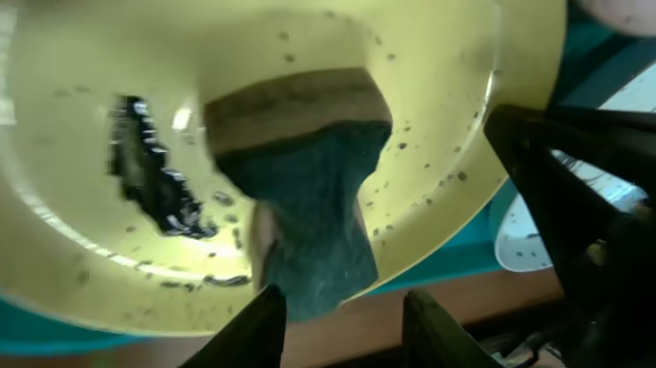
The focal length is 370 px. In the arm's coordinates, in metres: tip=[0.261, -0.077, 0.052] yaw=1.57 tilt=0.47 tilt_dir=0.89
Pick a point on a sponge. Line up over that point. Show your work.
Sponge: pixel (309, 195)
Where the gripper would land: (316, 243)
Error right in the image: about 0.000 m
Error up in the image: about 0.018 m
Image right, in the arm's axes = (cos(yaw), sin(yaw)) = (cos(1.57), sin(1.57)) = (0.001, 1.000)
Image up, in the arm's axes = (-sin(yaw), cos(yaw)) = (-1.000, 0.001)
Move = error right * image right + error up * image up = 0.000 * (0.001, 1.000) + 0.018 * (-1.000, 0.001) = (-0.018, 0.000) m
Goal = tip + move = (0.261, -0.077) + (-0.018, 0.000) = (0.243, -0.077) m
Length of the move = sqrt((-0.018)^2 + 0.000^2) = 0.018 m
Lined up before the move (within 0.02 m)? 0.018 < 0.02, so yes
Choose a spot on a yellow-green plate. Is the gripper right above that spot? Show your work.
Yellow-green plate: pixel (83, 103)
Where the gripper would land: (316, 243)
Error right in the image: about -0.051 m
Error up in the image: about 0.037 m
Image right, in the arm's axes = (cos(yaw), sin(yaw)) = (cos(1.57), sin(1.57)) = (0.001, 1.000)
Image up, in the arm's axes = (-sin(yaw), cos(yaw)) = (-1.000, 0.001)
Move = error right * image right + error up * image up = -0.051 * (0.001, 1.000) + 0.037 * (-1.000, 0.001) = (-0.037, -0.051) m
Goal = tip + move = (0.261, -0.077) + (-0.037, -0.051) = (0.224, -0.128) m
Length of the move = sqrt((-0.037)^2 + (-0.051)^2) = 0.063 m
Lined up (within 0.02 m)? 0.063 >= 0.02, so no
